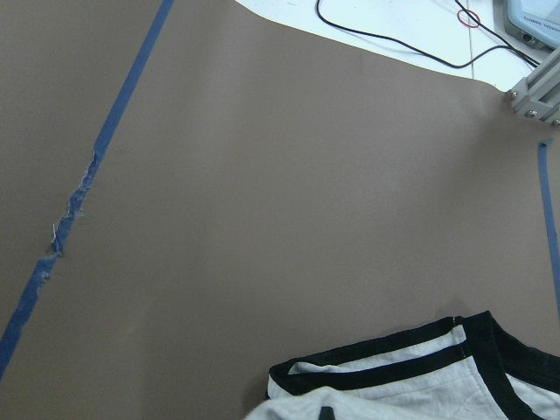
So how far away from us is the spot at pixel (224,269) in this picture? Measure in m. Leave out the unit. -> 0.292
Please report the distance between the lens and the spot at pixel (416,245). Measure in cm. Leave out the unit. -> 33.5
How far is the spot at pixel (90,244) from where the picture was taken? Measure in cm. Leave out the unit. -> 28.0
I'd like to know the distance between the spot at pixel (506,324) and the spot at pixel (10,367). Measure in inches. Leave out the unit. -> 13.7
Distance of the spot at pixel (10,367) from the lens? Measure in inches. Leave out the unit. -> 9.4
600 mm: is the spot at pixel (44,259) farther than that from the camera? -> nope
